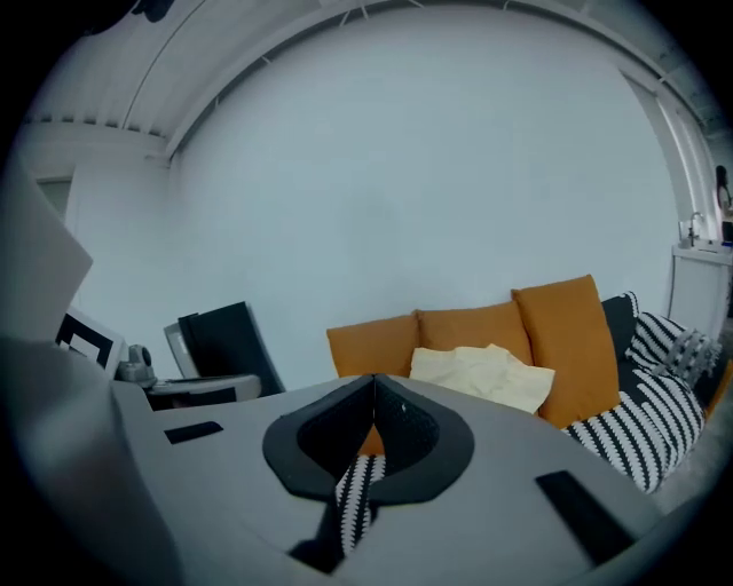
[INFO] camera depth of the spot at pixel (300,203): 69 centimetres
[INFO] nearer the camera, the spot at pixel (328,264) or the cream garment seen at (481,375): the cream garment seen at (481,375)
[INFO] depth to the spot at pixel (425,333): 58 centimetres
